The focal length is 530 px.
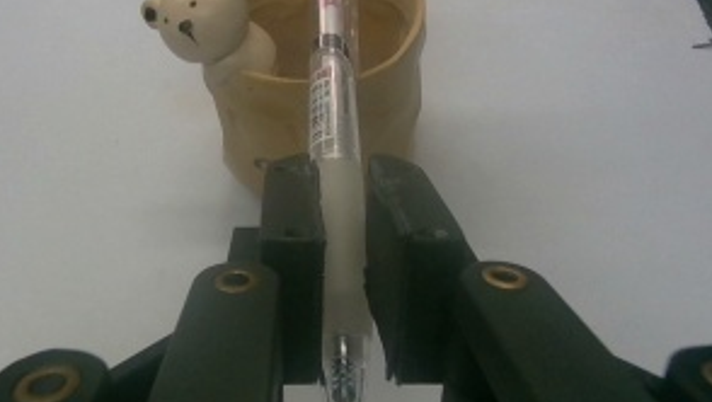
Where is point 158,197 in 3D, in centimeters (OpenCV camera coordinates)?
(-9.2, -0.2, 23.6)

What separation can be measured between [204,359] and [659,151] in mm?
221

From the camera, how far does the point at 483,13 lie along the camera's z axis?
0.917 feet

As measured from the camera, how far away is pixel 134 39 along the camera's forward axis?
11.66 inches

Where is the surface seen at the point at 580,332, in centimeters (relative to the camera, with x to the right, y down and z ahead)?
(2.7, 1.6, 6.7)

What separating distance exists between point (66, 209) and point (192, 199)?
63 mm

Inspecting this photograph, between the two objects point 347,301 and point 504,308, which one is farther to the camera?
point 347,301

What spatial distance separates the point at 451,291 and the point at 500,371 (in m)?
0.019

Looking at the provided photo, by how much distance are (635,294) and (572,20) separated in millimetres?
143

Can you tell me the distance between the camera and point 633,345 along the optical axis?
186mm

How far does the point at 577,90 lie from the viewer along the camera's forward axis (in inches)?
9.73

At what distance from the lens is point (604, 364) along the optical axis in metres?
0.062

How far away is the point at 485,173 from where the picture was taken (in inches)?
8.97

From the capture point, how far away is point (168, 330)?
0.656 ft

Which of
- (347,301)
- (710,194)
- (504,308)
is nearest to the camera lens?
(504,308)

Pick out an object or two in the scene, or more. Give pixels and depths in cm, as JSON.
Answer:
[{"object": "small bear", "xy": [194, 15], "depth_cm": 14.6}, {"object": "cup", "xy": [393, 110], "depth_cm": 17.8}, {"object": "pen", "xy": [330, 156], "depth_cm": 10.5}]

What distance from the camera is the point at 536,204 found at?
0.715 ft

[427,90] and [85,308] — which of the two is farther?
[427,90]
